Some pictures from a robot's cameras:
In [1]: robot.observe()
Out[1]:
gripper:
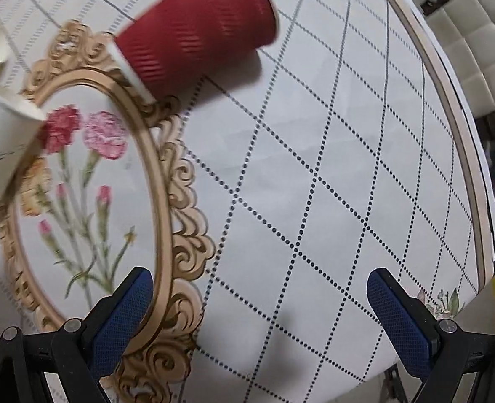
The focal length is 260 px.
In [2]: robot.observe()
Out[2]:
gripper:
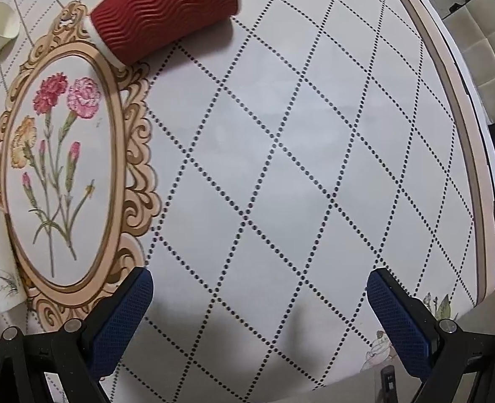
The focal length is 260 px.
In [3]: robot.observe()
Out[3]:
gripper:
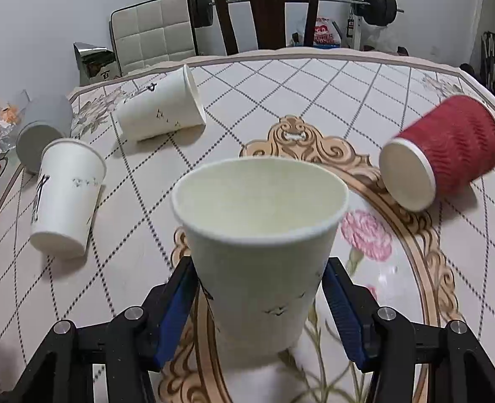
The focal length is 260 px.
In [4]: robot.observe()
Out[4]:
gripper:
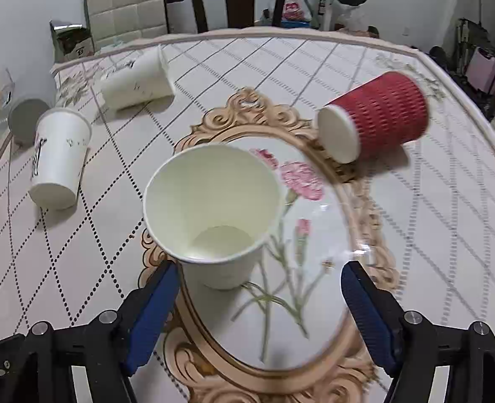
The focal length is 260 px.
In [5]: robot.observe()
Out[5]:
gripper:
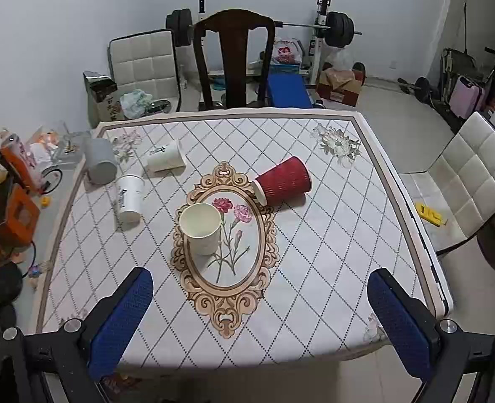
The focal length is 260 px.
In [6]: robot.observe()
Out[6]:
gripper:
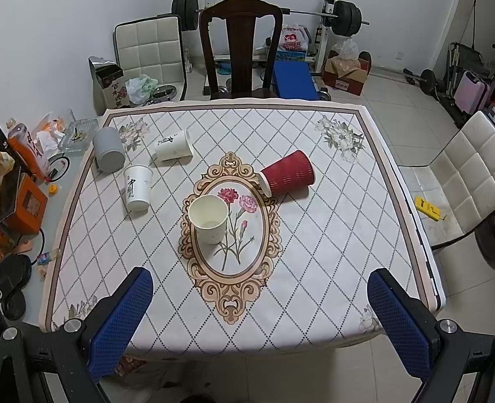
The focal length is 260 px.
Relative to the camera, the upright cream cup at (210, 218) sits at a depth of 19.3 inches.
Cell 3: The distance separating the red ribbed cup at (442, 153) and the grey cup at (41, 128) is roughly 16.6 inches.
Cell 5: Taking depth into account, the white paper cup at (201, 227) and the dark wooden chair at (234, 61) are 44.3 inches apart.
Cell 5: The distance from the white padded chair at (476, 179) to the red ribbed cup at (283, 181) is 36.4 inches.
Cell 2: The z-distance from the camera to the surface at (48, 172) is 7.5 inches.
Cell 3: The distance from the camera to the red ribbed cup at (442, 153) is 6.0 inches.
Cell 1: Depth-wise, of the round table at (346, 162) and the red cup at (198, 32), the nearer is the red cup.
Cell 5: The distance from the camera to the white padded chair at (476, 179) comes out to 30.7 inches.
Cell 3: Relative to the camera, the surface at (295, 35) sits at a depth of 67.7 inches.
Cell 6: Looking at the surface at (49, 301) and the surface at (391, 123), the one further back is the surface at (391, 123).
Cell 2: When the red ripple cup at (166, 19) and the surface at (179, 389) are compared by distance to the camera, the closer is the red ripple cup at (166, 19).
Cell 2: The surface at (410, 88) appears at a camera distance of 8.3 inches.
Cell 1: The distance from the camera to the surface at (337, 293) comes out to 8.3 inches.
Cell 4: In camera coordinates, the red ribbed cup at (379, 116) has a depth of 8.6 inches.
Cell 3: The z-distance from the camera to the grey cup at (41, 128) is 9.5 inches.
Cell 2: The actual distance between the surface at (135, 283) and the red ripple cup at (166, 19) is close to 7.0 inches.
